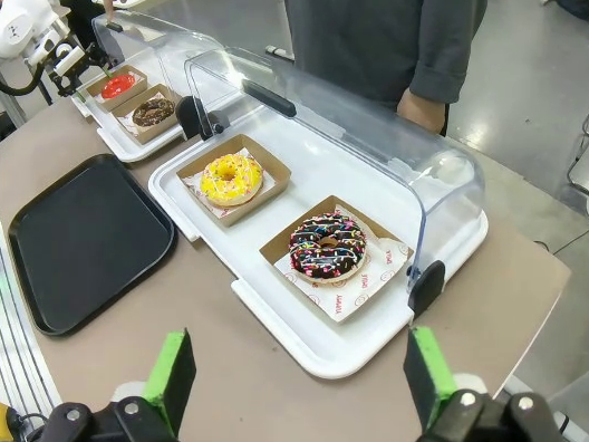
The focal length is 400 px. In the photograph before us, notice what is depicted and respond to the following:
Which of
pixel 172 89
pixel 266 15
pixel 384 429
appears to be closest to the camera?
pixel 384 429

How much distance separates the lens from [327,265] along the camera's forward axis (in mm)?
468

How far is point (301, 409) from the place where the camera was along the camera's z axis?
0.40 meters

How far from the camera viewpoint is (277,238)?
50.9 centimetres

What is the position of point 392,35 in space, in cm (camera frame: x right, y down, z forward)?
(15.9, -29.8, 59.1)

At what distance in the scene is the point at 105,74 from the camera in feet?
3.12

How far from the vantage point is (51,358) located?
471 mm

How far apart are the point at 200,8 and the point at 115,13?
111.86 inches

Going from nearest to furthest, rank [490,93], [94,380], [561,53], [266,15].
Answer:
[94,380], [490,93], [561,53], [266,15]

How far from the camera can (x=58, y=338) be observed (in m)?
0.49

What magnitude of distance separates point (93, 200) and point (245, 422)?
0.48 m

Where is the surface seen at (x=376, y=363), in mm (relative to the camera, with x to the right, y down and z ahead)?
(90, 155, 416)

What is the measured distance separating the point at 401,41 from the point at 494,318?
44.6 centimetres

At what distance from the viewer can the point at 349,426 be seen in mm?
377

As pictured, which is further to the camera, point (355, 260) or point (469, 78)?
point (469, 78)

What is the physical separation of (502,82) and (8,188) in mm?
2387

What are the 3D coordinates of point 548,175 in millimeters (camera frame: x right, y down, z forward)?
(1153, -199, 1575)

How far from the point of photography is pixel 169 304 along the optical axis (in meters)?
0.51

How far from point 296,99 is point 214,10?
3.26 m

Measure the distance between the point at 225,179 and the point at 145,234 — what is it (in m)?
0.15

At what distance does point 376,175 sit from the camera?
0.58 m

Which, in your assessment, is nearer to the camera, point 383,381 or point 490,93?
point 383,381

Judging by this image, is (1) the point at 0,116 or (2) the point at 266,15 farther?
(2) the point at 266,15
